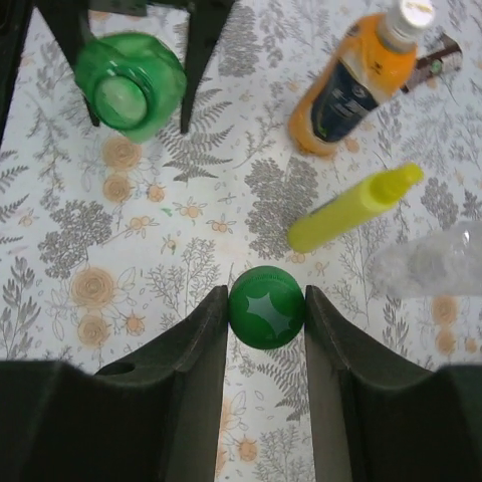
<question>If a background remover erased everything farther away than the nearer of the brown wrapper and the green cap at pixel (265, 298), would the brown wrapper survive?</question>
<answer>No.</answer>
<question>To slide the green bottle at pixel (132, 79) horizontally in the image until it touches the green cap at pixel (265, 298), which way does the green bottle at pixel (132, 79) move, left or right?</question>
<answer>Right.</answer>
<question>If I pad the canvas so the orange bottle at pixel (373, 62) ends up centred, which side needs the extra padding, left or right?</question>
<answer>Right.</answer>
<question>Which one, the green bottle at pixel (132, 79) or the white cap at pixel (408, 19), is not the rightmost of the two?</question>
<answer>The green bottle.</answer>
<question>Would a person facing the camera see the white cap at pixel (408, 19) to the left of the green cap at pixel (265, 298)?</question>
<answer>Yes.</answer>
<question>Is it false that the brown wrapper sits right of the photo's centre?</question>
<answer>No.</answer>
